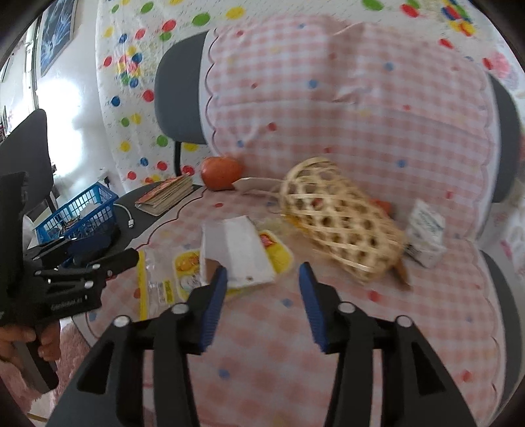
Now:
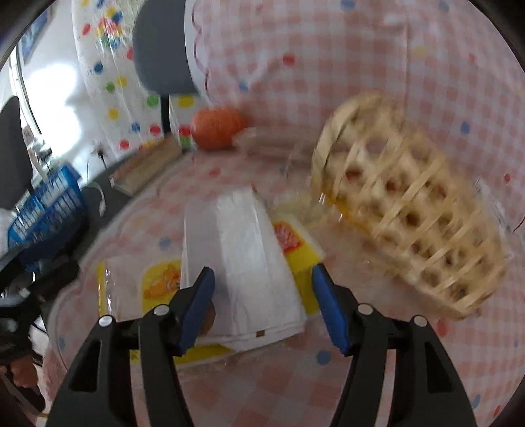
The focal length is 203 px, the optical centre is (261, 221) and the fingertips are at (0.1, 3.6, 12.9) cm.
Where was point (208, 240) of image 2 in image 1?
[219, 247]
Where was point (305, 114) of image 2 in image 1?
[282, 166]
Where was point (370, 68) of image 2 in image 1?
[327, 131]
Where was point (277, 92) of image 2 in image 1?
[263, 149]
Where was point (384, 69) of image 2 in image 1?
[337, 130]
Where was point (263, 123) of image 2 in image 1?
[254, 171]
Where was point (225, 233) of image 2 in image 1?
[231, 243]
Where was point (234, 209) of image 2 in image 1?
[236, 229]
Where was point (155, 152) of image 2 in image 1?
[172, 186]
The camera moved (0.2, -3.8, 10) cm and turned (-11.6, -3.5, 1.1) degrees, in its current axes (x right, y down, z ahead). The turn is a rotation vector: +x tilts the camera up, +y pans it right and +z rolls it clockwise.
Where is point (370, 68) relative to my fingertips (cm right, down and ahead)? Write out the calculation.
Same point in image 1: (327, 131)
Lens distortion: too large to triangulate
Depth ≈ 14.0 cm
Right of the camera ≈ 11.1 cm
Down from the camera ≈ -15.7 cm
Offset = (right, down, depth) - fingertips = (11.1, -15.7, 14.0) - (0.1, 3.6, 12.9) = (11.0, -19.3, 1.1) cm
Would the fingertips close on that exact spot? no
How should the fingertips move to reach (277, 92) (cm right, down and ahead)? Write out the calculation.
Same point in image 1: (263, 149)
Lens distortion: too large to triangulate
Depth ≈ 20.8 cm
Right of the camera ≈ 1.8 cm
Down from the camera ≈ -15.5 cm
Offset = (right, down, depth) - fingertips = (1.8, -15.5, 20.8) - (0.1, 3.6, 12.9) = (1.7, -19.1, 7.9) cm
Would the fingertips close on that exact spot? no
